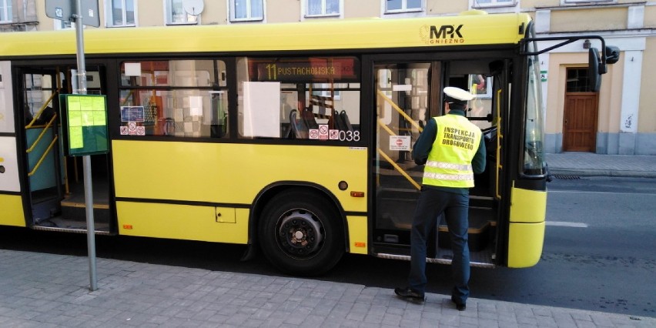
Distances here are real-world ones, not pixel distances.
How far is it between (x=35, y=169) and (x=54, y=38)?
1700 millimetres

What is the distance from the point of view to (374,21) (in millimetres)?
5270

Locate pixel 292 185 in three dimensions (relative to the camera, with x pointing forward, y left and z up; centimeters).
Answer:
(558, 38, -24)

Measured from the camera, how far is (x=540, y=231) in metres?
4.99

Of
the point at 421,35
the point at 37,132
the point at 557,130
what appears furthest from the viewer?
the point at 557,130

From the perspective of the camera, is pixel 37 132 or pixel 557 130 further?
pixel 557 130

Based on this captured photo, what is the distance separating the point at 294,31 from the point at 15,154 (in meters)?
3.91

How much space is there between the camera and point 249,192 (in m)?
5.64

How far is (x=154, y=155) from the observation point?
5.93 m

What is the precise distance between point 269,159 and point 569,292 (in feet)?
11.2

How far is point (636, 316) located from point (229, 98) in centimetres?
444

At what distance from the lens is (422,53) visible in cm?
511

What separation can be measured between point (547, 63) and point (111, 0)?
16925 mm

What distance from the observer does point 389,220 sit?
5.45 meters

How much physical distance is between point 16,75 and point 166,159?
2.30m

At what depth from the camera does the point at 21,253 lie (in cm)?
620

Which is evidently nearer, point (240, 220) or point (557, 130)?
point (240, 220)

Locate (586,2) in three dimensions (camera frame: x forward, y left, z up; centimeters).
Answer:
(1725, -856, 535)

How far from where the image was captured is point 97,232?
6.16m

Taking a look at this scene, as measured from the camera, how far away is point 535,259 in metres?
5.05

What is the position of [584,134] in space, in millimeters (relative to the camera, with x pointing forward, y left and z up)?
(18531, -9145, 1056)

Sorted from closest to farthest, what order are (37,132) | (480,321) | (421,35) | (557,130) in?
(480,321), (421,35), (37,132), (557,130)

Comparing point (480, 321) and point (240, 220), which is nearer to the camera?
point (480, 321)
